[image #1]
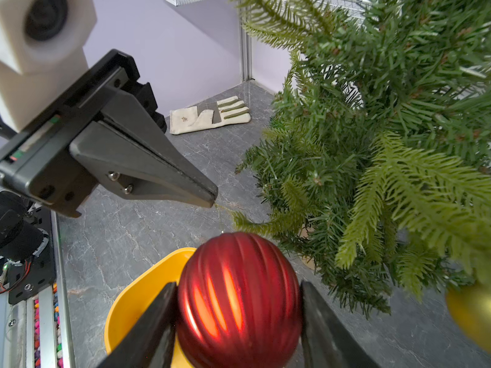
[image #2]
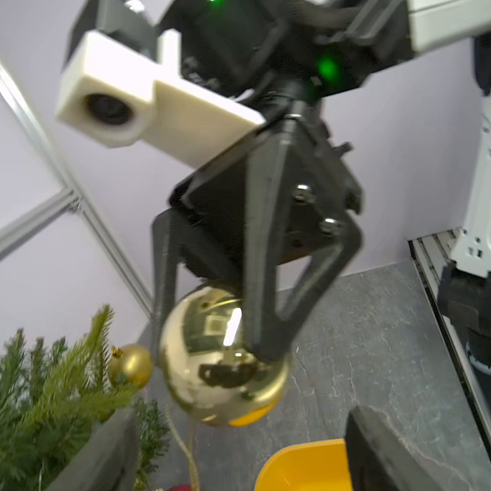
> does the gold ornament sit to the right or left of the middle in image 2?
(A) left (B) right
A
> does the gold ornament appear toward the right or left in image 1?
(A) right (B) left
A
